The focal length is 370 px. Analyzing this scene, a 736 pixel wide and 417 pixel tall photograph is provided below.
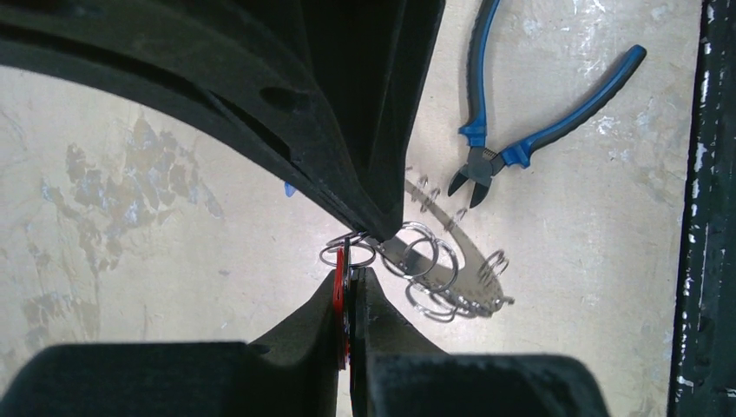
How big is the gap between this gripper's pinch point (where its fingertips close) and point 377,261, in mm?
169

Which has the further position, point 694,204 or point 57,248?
point 57,248

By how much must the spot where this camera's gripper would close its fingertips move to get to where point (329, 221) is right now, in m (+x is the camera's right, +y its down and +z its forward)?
(-0.030, -0.016, 0.168)

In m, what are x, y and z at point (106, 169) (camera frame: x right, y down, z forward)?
(-0.256, -0.040, 0.353)

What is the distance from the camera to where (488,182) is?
0.877 ft

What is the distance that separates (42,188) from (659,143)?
0.547m

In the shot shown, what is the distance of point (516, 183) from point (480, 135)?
0.050 metres

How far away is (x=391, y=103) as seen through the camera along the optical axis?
4.14 inches

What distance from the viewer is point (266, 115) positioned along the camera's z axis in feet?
0.220

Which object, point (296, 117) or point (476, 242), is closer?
point (296, 117)

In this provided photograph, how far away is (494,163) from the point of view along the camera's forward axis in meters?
0.264

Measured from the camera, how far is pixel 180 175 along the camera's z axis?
0.337 metres

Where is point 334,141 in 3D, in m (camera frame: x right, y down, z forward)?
(-0.008, -0.014, 0.075)

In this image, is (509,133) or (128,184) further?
(128,184)

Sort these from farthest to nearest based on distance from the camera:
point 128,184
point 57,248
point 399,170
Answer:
point 57,248 > point 128,184 > point 399,170

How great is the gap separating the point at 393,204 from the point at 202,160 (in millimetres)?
266

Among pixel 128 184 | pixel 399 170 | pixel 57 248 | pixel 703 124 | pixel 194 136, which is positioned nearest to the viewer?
pixel 399 170

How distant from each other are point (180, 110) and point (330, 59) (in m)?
0.032

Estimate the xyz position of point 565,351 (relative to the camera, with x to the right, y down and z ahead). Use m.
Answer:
(0.153, 0.112, 0.296)

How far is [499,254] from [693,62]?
0.181m

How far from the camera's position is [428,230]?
298 millimetres

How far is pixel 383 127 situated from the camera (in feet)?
0.338

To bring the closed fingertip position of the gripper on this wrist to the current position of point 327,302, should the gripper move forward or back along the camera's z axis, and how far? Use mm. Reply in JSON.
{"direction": "back", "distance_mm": 43}

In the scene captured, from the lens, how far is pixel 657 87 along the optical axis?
0.821 ft

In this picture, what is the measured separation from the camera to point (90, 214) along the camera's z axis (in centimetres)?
36.6

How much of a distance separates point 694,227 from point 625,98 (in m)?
0.103

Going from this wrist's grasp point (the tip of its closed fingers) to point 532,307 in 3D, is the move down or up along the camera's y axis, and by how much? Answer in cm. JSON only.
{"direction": "down", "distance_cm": 5.2}
